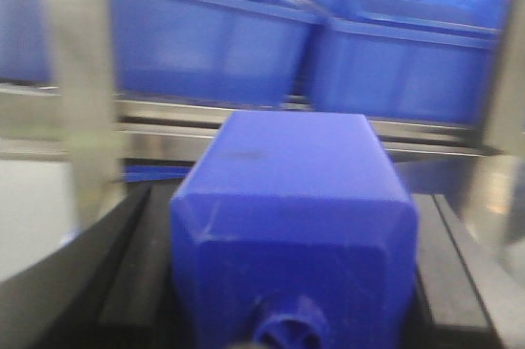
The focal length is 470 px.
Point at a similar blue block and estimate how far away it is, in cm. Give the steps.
Position in the image: (294, 217)
Opposite edges: (172, 241), (416, 241)
Span in the image = 416 - 172 = 244 px
Real span ≈ 4.0 cm
Distance = focal length · real span / span in the image = 470 · 4.0 / 244 = 7.7 cm
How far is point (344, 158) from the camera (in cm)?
9.6
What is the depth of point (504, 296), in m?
0.08
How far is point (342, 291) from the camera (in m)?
0.08
